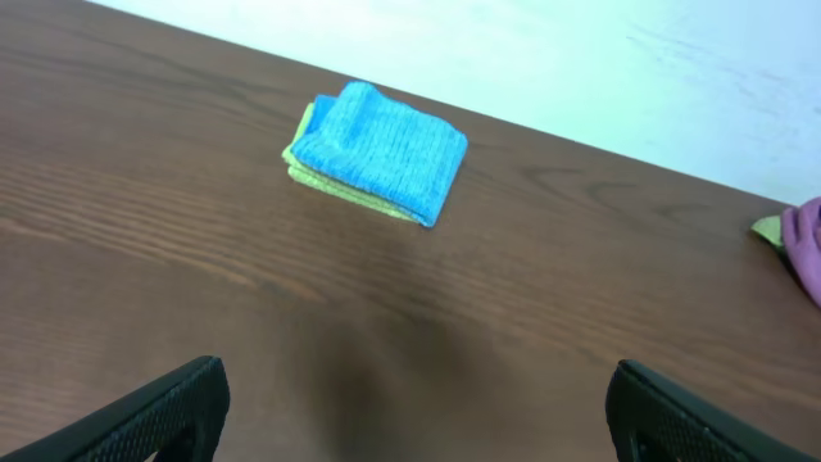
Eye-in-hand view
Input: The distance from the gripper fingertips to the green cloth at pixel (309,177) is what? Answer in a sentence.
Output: From the fingertips, the distance to the green cloth at pixel (309,177) comes to 36.0 centimeters.
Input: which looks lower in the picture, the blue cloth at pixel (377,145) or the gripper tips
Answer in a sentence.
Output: The gripper tips are lower in the picture.
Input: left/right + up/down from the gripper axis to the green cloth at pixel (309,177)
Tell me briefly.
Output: You'd move 10.7 centimeters to the left and 6.6 centimeters down.
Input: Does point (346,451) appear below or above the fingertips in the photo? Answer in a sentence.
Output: In the photo, point (346,451) is below the fingertips.
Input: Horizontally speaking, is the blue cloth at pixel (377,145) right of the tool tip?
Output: no
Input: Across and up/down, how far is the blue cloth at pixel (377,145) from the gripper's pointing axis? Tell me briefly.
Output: Go 3.7 centimeters to the left and 3.6 centimeters down.
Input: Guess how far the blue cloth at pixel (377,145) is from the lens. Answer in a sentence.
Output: The z-distance from the camera to the blue cloth at pixel (377,145) is 42.5 centimeters.
